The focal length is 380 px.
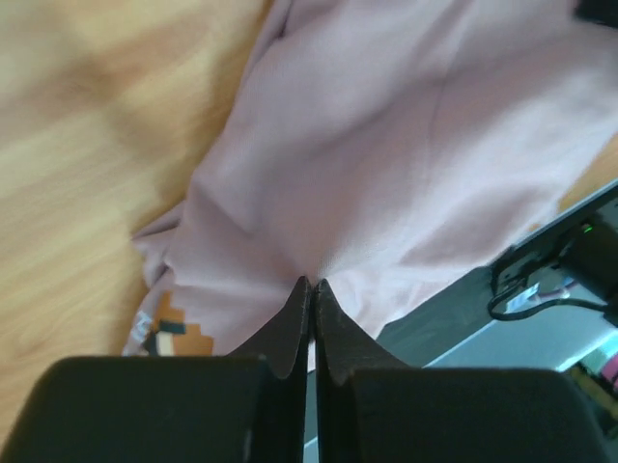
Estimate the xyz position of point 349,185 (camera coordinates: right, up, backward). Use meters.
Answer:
(0.014, 0.021, -0.161)

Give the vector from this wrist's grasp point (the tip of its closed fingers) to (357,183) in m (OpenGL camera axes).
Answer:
(0.019, 0.042, -0.011)

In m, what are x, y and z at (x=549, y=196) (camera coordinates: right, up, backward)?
(0.129, 0.021, -0.205)

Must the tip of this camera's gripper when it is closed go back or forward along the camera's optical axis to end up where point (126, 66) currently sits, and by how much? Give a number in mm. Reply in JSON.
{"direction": "back", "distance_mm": 19}

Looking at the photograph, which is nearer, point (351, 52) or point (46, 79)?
point (46, 79)

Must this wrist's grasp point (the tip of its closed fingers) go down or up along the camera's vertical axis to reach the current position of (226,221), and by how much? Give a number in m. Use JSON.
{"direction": "up", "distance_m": 0.026}

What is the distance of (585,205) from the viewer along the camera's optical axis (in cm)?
35.9

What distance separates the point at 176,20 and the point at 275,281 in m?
0.11

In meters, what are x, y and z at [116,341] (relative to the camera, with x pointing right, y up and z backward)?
(-0.109, -0.059, -0.204)

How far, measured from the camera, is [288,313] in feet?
0.34

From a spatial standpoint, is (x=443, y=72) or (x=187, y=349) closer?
(x=443, y=72)

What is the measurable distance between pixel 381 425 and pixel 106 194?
157mm

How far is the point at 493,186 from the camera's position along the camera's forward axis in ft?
0.62

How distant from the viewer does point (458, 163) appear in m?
0.17

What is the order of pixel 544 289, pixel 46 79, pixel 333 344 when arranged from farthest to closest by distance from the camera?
pixel 544 289, pixel 46 79, pixel 333 344

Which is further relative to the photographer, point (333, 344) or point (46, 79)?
point (46, 79)

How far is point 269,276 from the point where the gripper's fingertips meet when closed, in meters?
0.03

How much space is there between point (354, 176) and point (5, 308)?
0.537ft

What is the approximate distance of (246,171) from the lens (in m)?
0.17

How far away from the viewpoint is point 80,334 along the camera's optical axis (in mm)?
190

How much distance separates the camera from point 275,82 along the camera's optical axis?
0.485ft

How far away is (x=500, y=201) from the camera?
0.20m

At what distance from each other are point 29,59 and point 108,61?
22mm

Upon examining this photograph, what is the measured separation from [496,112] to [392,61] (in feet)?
0.17

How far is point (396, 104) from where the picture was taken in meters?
0.17

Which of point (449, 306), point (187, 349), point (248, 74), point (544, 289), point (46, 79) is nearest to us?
point (46, 79)

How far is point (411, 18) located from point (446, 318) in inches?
11.40
